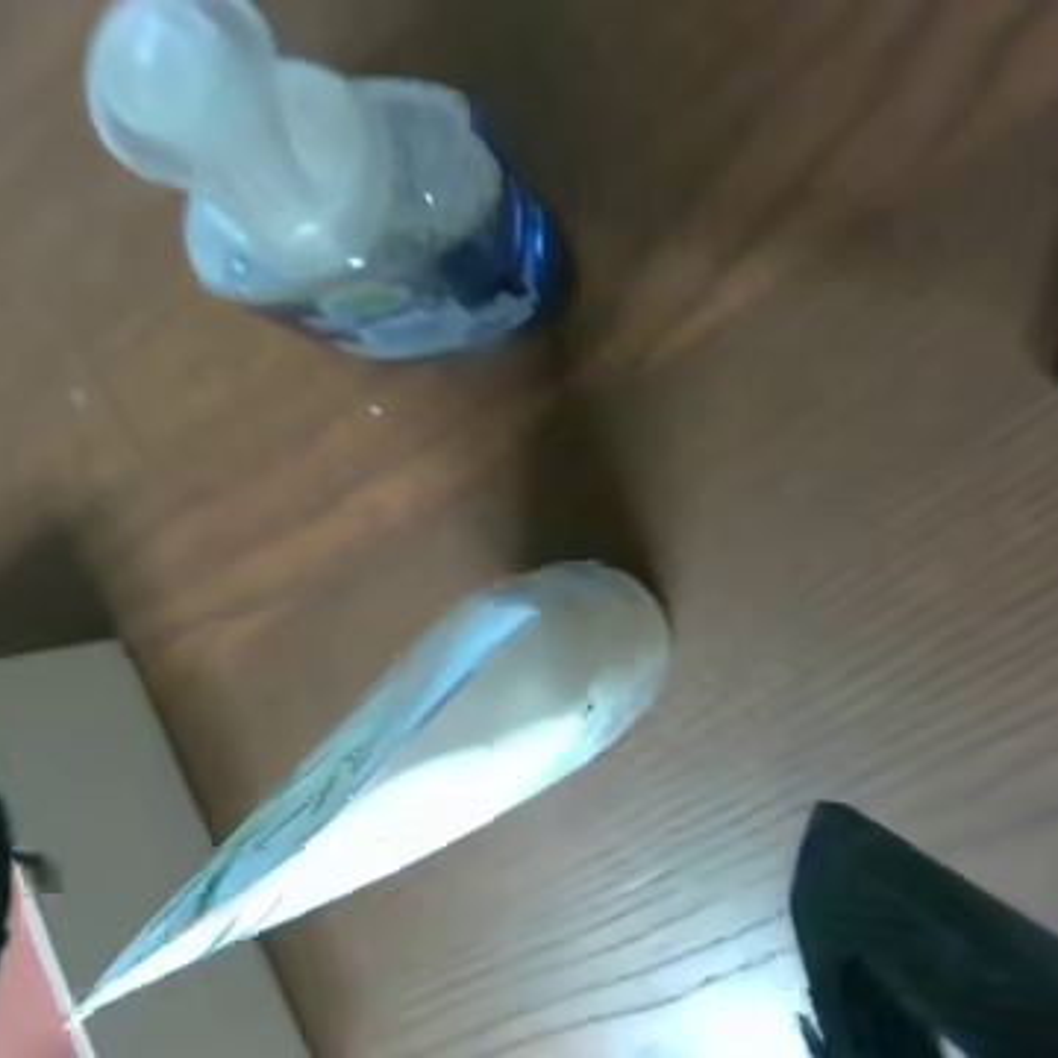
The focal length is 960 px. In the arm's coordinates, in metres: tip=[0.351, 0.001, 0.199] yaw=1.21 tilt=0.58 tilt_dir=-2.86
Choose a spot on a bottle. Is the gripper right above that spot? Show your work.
Bottle: at (327, 189)
Going straight down, the gripper lands at: (642, 658)
Error right in the picture ≈ -0.047 m
Error up in the picture ≈ 0.104 m
Picture right, in the arm's axes = (cos(yaw), sin(yaw)) = (cos(1.21), sin(1.21)) = (0.353, 0.936)
Picture up, in the arm's axes = (-sin(yaw), cos(yaw)) = (-0.936, 0.353)
Move = error right × picture right + error up × picture up = -0.047 × (0.353, 0.936) + 0.104 × (-0.936, 0.353) = (-0.114, -0.007) m
New position = tip + move = (0.351, 0.001) + (-0.114, -0.007) = (0.237, -0.006) m
Distance to move = √((-0.114)² + (-0.007)²) = 0.114 m
Lined up (within 0.02 m)? 0.114 ≥ 0.02, so no
